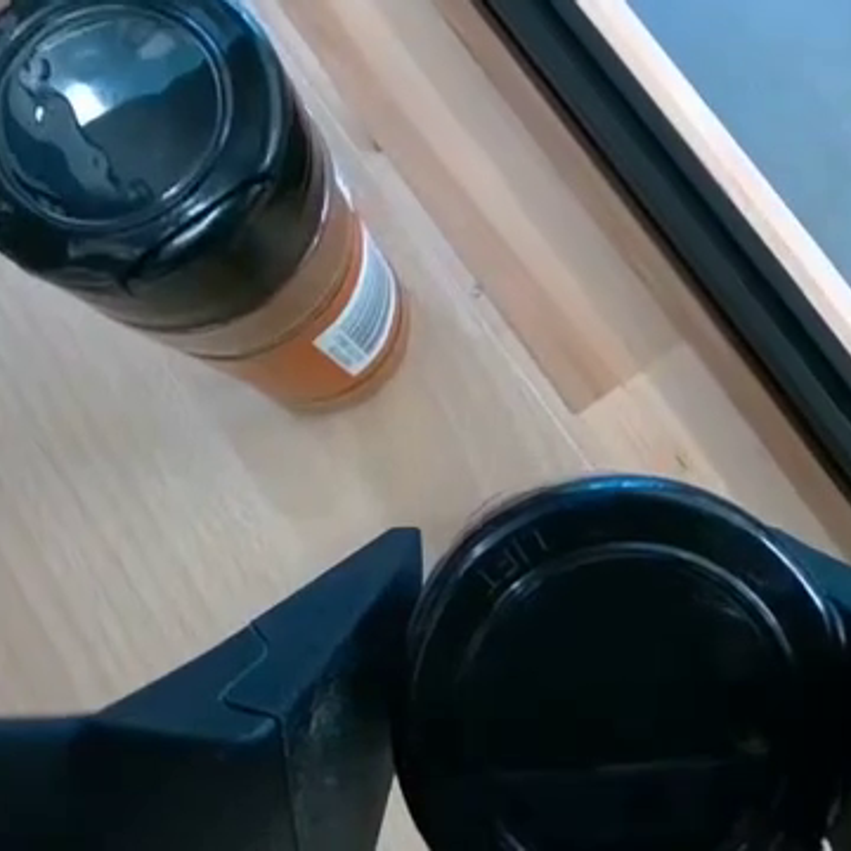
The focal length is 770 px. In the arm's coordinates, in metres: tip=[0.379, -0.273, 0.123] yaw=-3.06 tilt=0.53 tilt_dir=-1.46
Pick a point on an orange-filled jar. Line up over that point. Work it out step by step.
Orange-filled jar: pixel (133, 154)
Going straight down, the gripper lands at: (588, 559)
Gap right in the picture: about -0.058 m
Gap up in the picture: about 0.049 m
Picture right, in the arm's axes = (cos(yaw), sin(yaw)) = (cos(-3.06), sin(-3.06)) = (-0.997, -0.082)
Picture up, in the arm's axes = (-sin(yaw), cos(yaw)) = (0.082, -0.997)
Move = gap right * picture right + gap up * picture up = -0.058 * (-0.997, -0.082) + 0.049 * (0.082, -0.997) = (0.062, -0.044) m
Goal = tip + move = (0.379, -0.273) + (0.062, -0.044) = (0.441, -0.317) m
Length of the move = sqrt(0.062^2 + (-0.044)^2) = 0.076 m
Lined up already (within 0.02 m)? 0.076 >= 0.02, so no
